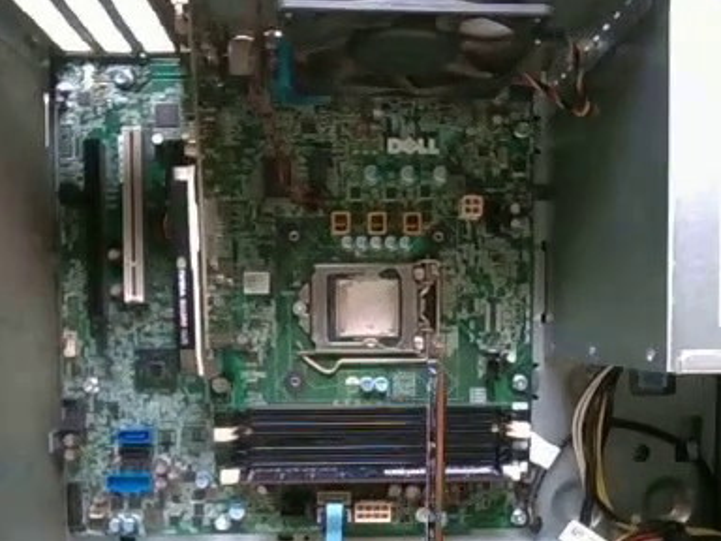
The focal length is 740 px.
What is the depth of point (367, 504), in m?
0.38
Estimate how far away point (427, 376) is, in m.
0.39
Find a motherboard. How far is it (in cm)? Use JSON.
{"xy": [286, 269], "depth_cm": 38.5}
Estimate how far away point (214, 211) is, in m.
0.38
